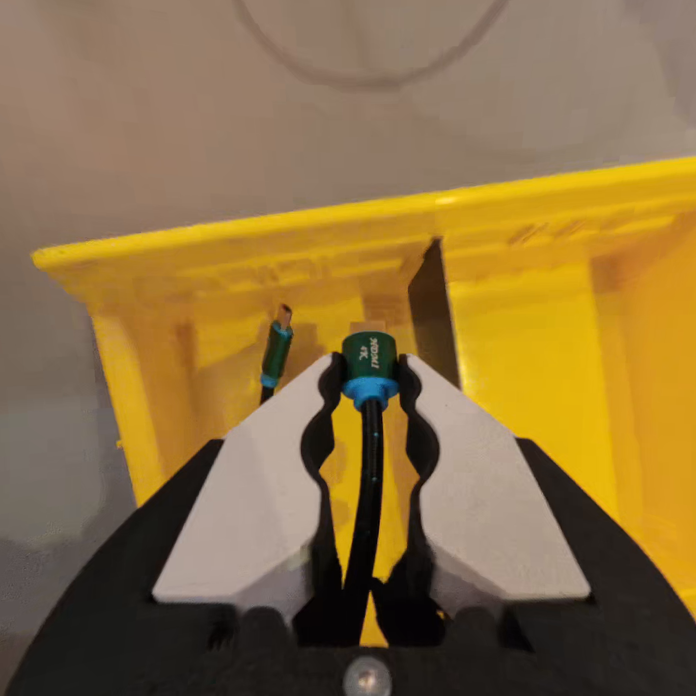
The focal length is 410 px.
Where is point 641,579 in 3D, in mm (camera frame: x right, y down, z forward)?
(47, 37, 58)

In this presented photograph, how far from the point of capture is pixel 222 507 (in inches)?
2.99

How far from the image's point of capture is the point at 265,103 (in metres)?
0.249

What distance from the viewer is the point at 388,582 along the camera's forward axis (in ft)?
0.692

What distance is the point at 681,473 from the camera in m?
0.213

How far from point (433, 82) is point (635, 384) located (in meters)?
0.214

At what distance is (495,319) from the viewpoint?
0.244 meters

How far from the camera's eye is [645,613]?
0.053 m

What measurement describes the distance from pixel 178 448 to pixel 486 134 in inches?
9.63

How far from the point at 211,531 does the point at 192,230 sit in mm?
101

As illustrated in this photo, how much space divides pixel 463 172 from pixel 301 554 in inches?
9.51

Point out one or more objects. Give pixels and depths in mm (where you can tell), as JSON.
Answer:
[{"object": "yellow bin", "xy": [547, 387], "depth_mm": 243}, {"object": "black divider", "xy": [428, 302]}]

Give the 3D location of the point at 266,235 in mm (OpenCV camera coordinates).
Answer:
(-26, -36, 145)

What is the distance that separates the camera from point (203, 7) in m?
0.250

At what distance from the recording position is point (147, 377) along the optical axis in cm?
19.2
